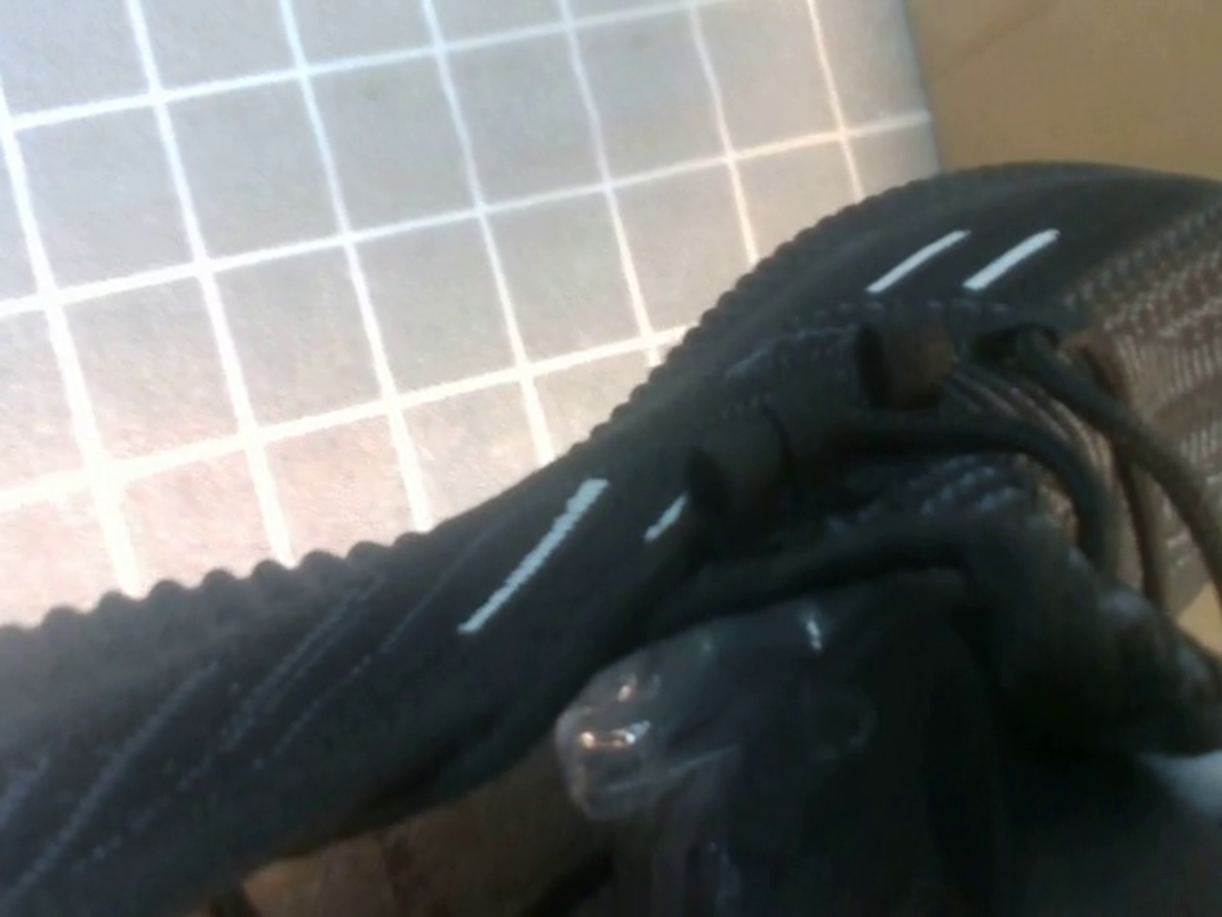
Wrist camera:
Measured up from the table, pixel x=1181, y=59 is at 0.109 m.
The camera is 0.328 m above the table.
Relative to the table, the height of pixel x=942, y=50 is 0.016 m.
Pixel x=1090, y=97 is 0.076 m above the table.
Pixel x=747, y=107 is 0.000 m above the table.
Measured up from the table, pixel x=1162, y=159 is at 0.096 m.
